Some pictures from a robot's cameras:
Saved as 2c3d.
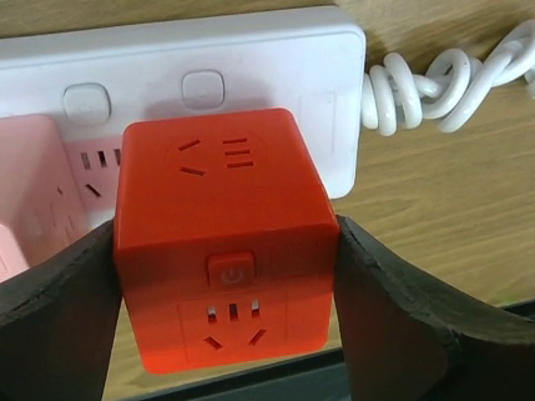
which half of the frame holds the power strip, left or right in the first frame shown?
left
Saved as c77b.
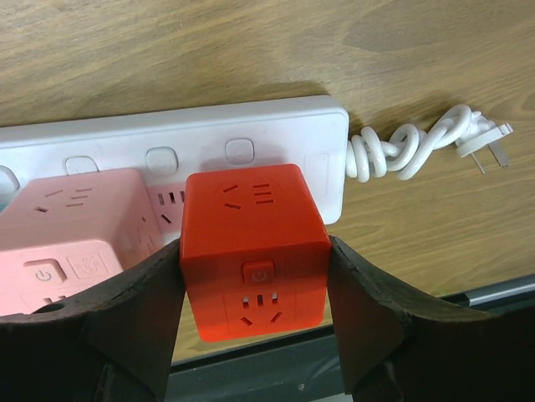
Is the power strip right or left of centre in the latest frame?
left
